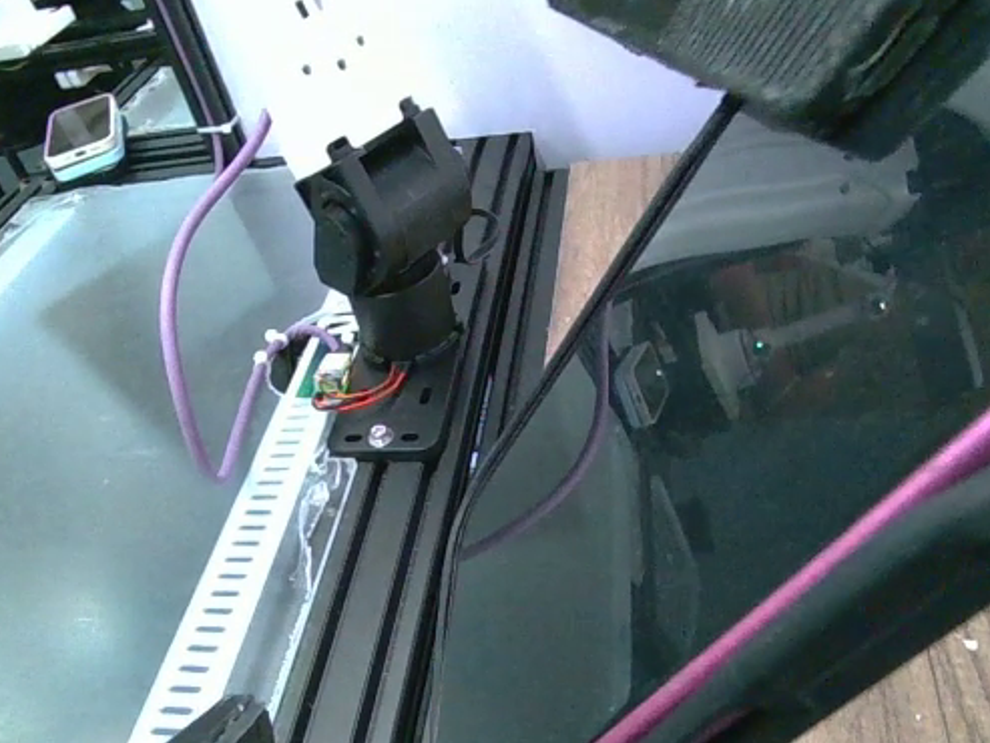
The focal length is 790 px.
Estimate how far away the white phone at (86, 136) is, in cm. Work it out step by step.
Physical size ≈ 8.7 cm
Edges: (44, 151), (122, 125)
Size in pixels = sqrt((122 - 44)^2 + (151 - 125)^2) = 82 px
Depth = focal length * physical size / size in pixels = 790 * 8.7 / 82 = 83.8 cm
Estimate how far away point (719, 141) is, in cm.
10.4
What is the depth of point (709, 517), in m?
0.073
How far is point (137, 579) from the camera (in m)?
0.437
